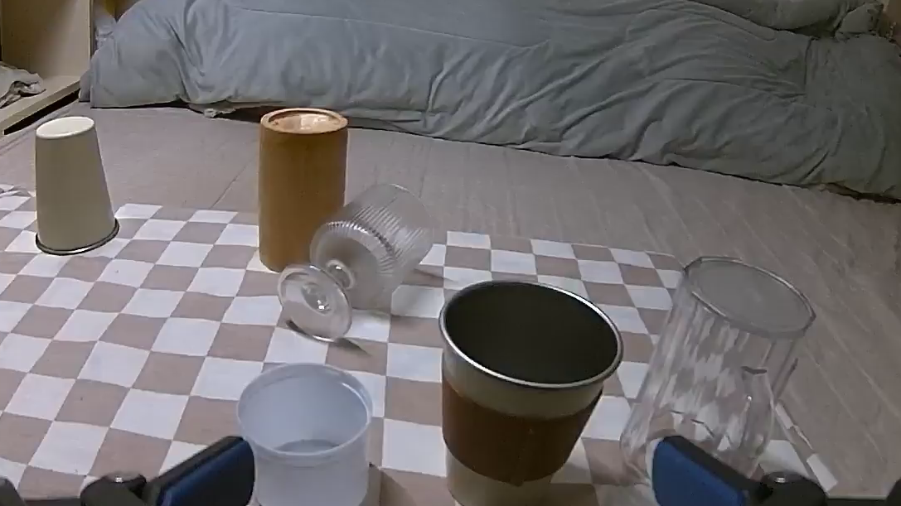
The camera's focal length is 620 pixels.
If the beige cup at x=530, y=358 were pushed toward the right edge of the photo, would it get horizontally farther from the white plastic cup at x=304, y=417?
yes

Which image direction, left or right, takes a centred tool toward the white plastic cup at x=304, y=417?
left

